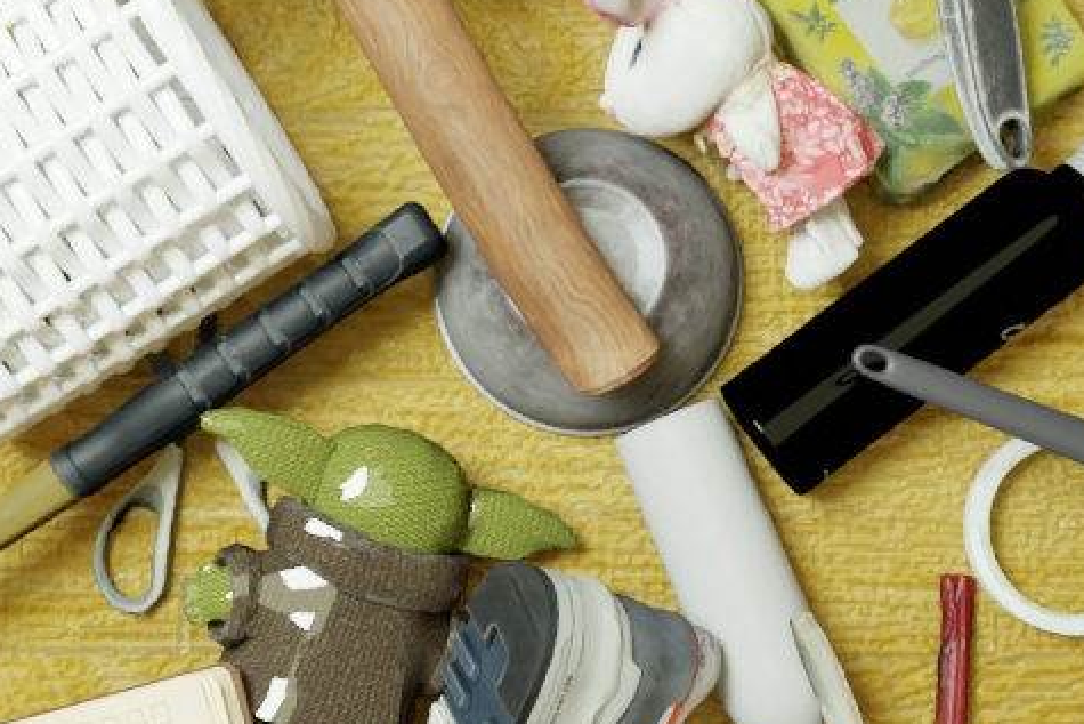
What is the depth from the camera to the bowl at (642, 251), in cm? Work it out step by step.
Opposite edges: (592, 127), (592, 438)
Physical span parallel to the image plane ≈ 14.0 cm
Span in the image = 438 − 127 = 311 px
Focal length ≈ 2090 px
Distance = focal length × physical span / span in the image = 2090 × 14.0 / 311 = 94.1 cm
